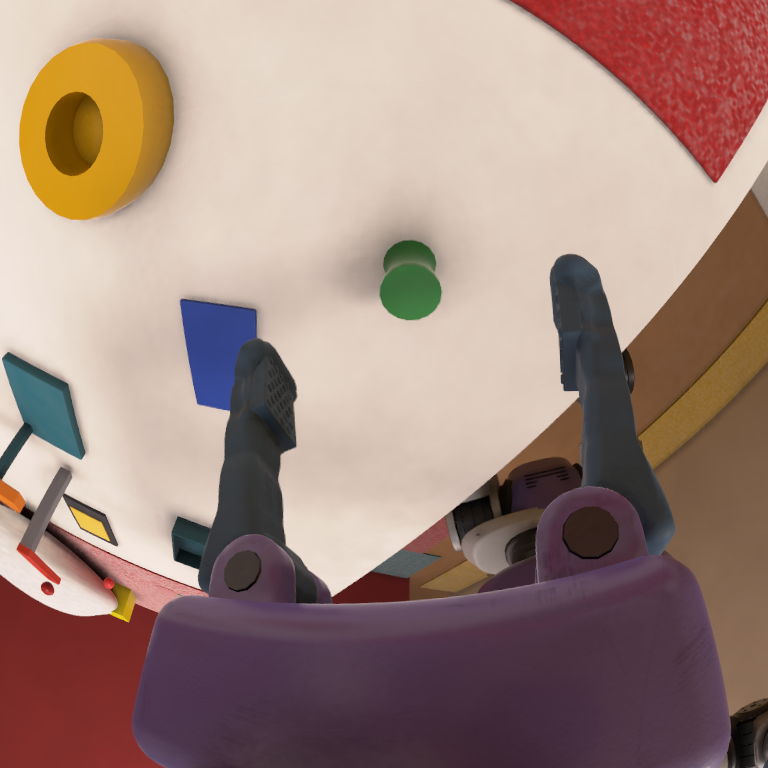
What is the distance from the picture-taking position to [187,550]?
0.473 metres

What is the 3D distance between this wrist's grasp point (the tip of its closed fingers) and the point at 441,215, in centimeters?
7.6

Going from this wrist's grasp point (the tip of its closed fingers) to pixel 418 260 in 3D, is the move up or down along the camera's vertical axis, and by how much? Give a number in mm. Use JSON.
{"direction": "up", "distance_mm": 37}

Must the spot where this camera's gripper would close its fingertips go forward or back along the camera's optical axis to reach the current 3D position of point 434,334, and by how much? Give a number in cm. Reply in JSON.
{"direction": "forward", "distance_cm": 8.6}

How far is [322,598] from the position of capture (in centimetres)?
7.5

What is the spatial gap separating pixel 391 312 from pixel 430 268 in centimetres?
2.9

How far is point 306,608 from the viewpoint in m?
0.047

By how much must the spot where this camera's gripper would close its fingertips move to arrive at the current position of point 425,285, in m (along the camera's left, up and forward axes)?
(-0.009, 0.023, 0.029)

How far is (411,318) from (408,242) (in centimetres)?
4.2

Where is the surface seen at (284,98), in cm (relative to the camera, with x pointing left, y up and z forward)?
(4.6, 13.1, 13.5)

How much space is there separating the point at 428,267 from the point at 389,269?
2.4cm

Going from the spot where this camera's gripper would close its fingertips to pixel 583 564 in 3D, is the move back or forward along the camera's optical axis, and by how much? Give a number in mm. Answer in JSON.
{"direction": "back", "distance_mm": 87}

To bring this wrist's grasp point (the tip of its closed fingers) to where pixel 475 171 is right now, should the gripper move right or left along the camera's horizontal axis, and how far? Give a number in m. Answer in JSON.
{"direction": "right", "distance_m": 0.034}

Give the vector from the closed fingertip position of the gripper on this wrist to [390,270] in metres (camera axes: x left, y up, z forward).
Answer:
(0.007, 0.029, 0.027)

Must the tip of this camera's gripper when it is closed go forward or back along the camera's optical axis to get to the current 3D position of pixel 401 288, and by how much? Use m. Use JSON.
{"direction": "forward", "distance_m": 0.030}

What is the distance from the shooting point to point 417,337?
8.72 inches

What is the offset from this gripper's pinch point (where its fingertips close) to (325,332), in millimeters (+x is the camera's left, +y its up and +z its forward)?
(45, 10, 88)

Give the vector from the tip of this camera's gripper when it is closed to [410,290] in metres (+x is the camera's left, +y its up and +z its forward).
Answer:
(-0.002, 0.021, 0.031)

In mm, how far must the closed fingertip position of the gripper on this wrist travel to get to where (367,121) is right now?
101

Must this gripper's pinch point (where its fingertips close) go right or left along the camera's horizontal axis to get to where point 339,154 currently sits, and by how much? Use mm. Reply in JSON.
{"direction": "left", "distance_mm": 31}
